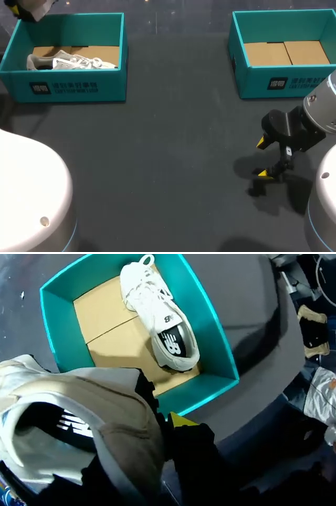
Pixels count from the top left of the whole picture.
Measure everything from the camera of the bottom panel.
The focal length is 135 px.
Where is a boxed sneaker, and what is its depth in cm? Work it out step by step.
Position in the image: (159, 317)
Opposite edges: (143, 325), (177, 306)
Span in pixels = √((177 − 143)² + (325 − 306)²) = 39 px
Real span ≈ 7.4 cm
Depth = focal length × real span ÷ span in pixels = 135 × 7.4 ÷ 39 = 25.6 cm
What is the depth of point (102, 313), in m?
0.315
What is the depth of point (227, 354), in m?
0.223
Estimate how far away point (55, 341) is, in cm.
19.6
